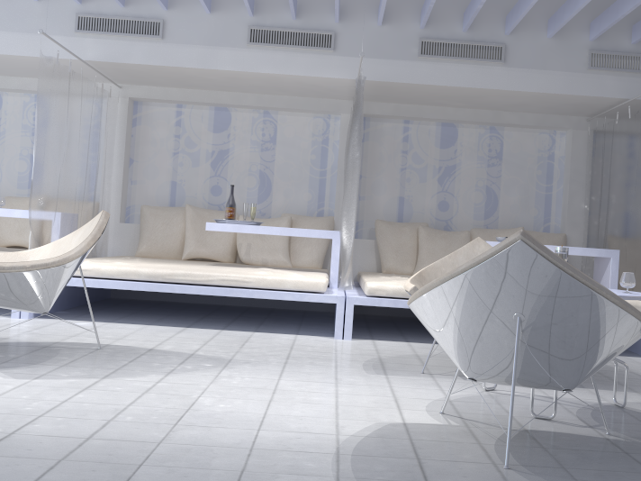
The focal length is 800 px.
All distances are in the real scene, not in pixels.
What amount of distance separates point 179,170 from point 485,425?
523cm

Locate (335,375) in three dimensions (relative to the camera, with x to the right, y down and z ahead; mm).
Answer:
(76, 680, 4052)

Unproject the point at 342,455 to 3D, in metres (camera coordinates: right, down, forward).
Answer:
(0.07, 0.68, 2.56)

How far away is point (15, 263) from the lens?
12.5 ft

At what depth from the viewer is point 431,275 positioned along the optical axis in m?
4.71

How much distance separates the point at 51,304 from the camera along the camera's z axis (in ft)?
13.4

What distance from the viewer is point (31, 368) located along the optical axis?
3723 mm

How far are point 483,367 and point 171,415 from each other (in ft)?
3.76

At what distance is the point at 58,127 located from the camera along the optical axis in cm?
605

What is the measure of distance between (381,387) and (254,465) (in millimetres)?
1466

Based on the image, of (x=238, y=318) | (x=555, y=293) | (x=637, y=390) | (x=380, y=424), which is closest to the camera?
(x=555, y=293)

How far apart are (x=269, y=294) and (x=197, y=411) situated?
245 cm

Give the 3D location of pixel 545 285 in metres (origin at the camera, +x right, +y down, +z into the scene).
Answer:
(0.73, 0.15, 2.58)

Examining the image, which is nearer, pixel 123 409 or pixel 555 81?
pixel 123 409

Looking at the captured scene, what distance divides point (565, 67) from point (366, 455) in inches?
189

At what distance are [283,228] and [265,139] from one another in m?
1.69

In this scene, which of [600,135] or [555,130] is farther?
[555,130]

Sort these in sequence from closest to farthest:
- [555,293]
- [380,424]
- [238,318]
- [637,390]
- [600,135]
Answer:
1. [555,293]
2. [380,424]
3. [637,390]
4. [238,318]
5. [600,135]

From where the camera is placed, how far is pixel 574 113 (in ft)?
24.1

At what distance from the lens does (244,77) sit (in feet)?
22.2

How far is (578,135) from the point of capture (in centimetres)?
747

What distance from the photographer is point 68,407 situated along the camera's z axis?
2997 mm

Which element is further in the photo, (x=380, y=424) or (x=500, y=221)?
(x=500, y=221)
